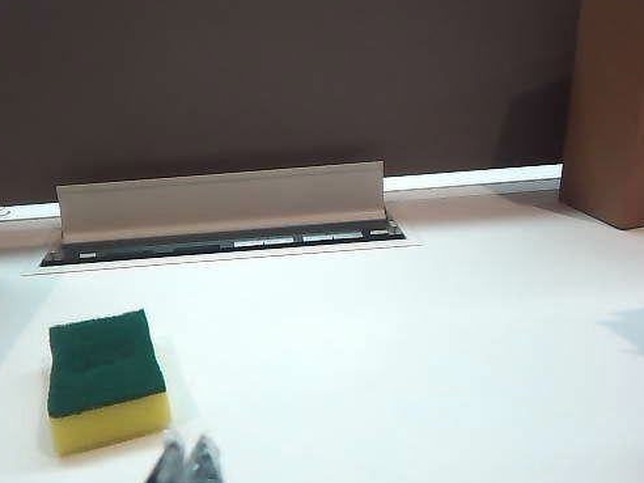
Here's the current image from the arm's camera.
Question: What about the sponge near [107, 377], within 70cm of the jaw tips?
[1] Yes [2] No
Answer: 1

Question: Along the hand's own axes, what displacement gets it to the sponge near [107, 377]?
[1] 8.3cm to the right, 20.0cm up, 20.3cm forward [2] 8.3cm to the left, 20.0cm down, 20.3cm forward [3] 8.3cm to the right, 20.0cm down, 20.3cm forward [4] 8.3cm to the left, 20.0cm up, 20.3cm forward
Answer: 2

